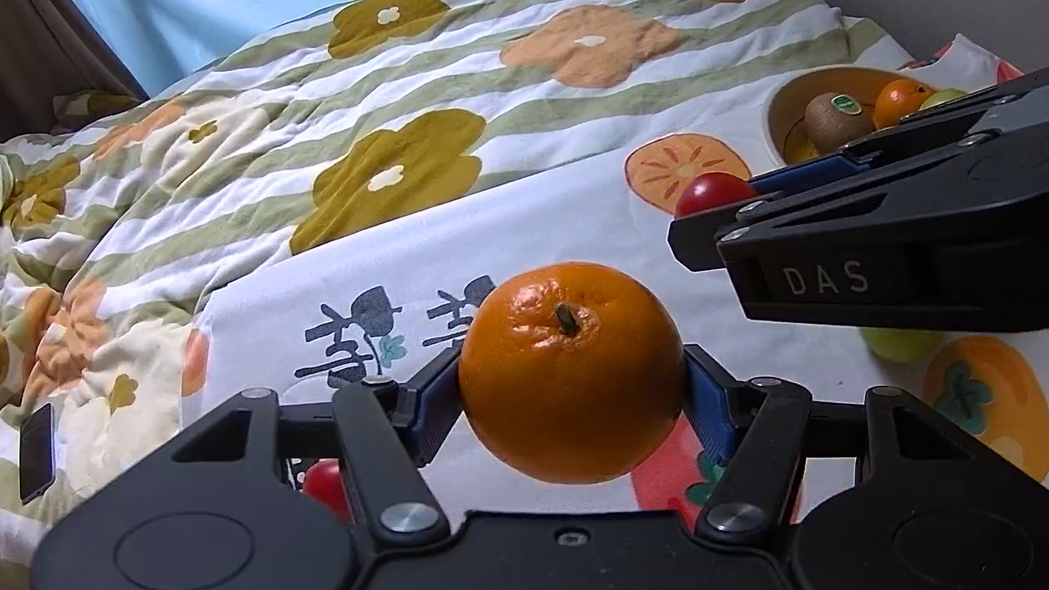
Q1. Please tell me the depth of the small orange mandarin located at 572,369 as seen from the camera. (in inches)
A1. 4.5 inches

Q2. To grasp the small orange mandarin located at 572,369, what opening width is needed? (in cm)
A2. 5.2 centimeters

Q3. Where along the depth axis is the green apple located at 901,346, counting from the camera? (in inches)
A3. 8.9 inches

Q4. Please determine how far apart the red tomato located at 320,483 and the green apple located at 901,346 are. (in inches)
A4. 10.8 inches

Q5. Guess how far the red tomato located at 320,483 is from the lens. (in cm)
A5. 20.8 centimeters

